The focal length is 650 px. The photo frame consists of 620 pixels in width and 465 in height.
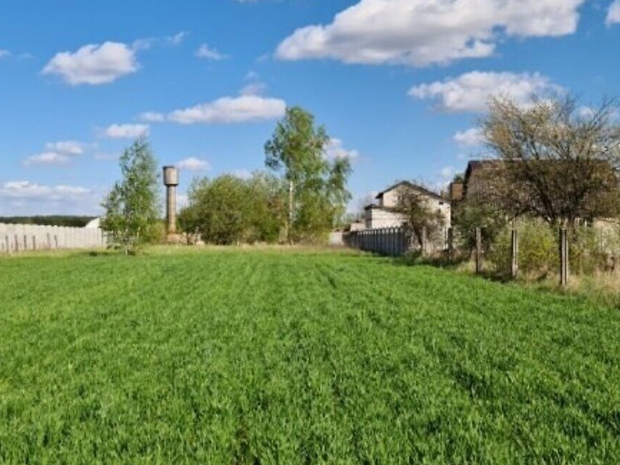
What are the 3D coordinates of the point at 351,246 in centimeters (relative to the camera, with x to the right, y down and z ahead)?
(448, 158, 7375)

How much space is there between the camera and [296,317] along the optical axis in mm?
12991

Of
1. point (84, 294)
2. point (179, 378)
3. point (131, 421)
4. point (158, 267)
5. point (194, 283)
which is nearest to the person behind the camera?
point (131, 421)

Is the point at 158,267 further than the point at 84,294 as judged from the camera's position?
Yes

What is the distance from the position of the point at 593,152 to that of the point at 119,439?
2994 centimetres

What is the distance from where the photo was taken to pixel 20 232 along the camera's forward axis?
55.7 metres

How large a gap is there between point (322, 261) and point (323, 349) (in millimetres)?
30122

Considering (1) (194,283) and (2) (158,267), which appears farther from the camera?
(2) (158,267)

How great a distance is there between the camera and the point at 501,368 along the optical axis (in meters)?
8.00

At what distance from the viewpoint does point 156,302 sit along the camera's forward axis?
1546 cm

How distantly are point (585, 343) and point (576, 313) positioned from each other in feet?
12.2

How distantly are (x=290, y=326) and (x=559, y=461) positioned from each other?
7.56 metres

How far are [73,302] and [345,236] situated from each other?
207ft

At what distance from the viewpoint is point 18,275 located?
25083 millimetres

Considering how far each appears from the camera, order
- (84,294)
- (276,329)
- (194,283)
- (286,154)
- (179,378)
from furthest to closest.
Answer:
(286,154) > (194,283) > (84,294) > (276,329) > (179,378)

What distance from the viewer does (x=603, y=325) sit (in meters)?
11.6

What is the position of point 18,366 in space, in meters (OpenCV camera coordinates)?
(-3.77, 1.74, 8.18)

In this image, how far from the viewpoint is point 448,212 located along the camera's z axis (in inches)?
2026

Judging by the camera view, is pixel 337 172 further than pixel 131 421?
Yes

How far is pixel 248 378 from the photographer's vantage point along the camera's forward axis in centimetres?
744

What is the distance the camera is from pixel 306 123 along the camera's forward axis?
241 ft

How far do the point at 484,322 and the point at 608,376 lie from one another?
14.5 ft

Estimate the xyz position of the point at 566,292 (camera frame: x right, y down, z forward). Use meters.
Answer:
(6.66, 1.57, 17.77)
